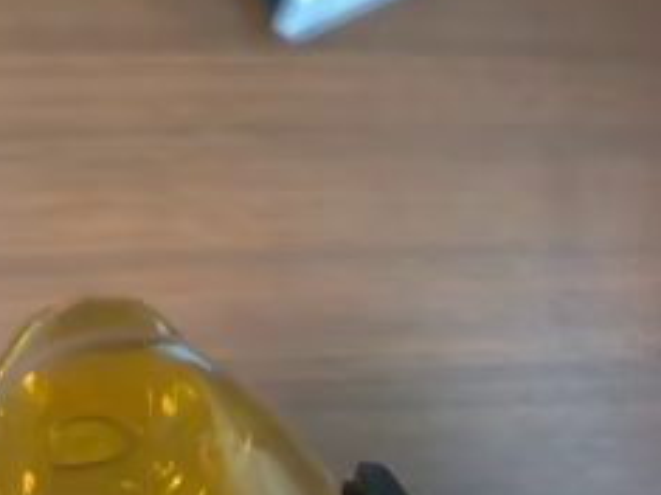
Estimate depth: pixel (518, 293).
I'd estimate 18.4 inches.
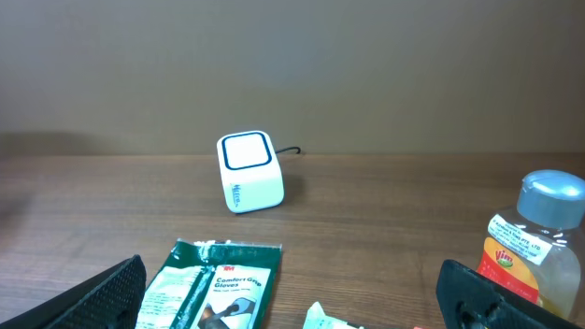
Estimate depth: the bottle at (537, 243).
I'd estimate 8.0 inches.
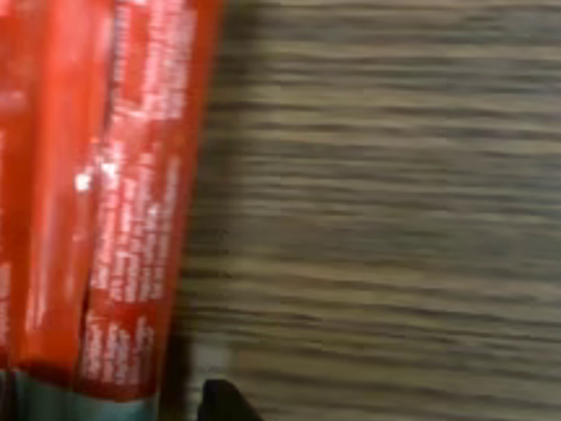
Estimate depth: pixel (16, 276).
I'd estimate 3.5 inches.
